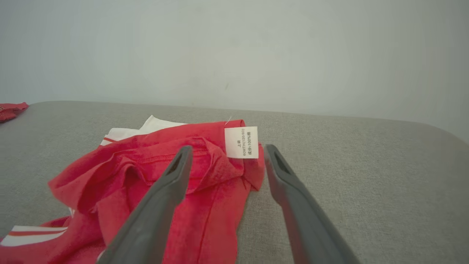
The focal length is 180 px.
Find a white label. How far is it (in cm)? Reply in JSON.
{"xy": [241, 142], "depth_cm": 15.9}
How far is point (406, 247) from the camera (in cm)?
15.4
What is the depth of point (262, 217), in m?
0.181
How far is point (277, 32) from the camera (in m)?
0.411
